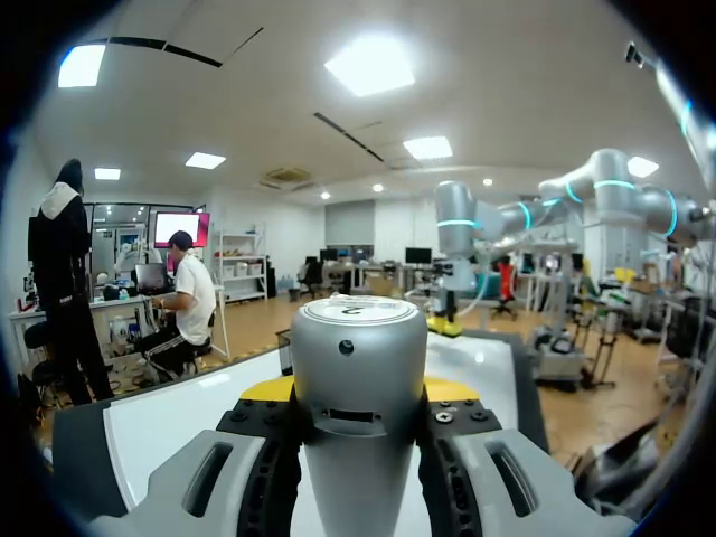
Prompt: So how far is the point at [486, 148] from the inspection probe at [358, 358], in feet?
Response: approximately 12.3 ft

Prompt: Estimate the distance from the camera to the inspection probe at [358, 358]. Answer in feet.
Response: approximately 0.2 ft

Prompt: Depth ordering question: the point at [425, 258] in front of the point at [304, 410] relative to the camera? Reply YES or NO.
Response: NO

